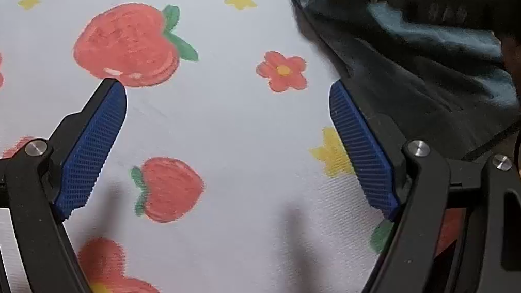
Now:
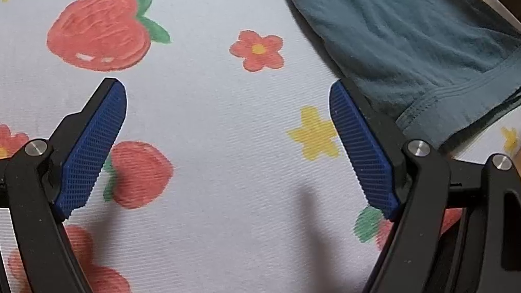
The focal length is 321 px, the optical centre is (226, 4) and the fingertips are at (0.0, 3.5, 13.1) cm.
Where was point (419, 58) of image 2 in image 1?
[432, 84]
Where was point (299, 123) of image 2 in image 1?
[321, 142]
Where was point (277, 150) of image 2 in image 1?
[299, 167]
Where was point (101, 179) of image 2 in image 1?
[129, 191]
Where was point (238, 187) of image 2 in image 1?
[263, 202]
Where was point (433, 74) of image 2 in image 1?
[446, 99]
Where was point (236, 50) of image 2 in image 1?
[262, 71]
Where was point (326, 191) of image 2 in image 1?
[344, 207]
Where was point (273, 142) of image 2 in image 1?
[296, 161]
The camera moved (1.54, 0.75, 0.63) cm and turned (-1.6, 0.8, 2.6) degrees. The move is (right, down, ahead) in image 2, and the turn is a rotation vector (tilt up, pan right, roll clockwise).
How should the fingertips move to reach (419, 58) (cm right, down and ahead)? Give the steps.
Match in image 1: (432, 84)
Lens distortion: too large to triangulate
Estimated depth: about 19.3 cm
Right of the camera: about 13.5 cm
Down from the camera: about 3.7 cm
From the fingertips = (right, down, depth) - fingertips = (13.5, 3.7, 19.3) - (0.0, 3.5, 13.1) = (13.5, 0.2, 6.2) cm
If I closed now, would that point be between the fingertips? no
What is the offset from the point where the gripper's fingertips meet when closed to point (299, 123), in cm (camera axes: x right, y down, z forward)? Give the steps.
Match in image 1: (321, 142)
Lens distortion: too large to triangulate
Estimated depth: about 16.0 cm
Right of the camera: about 3.9 cm
Down from the camera: about 6.3 cm
From the fingertips = (right, down, depth) - fingertips = (3.9, 6.3, 16.0) - (0.0, 3.5, 13.1) = (3.9, 2.8, 2.9) cm
If I closed now, would that point be between the fingertips? no
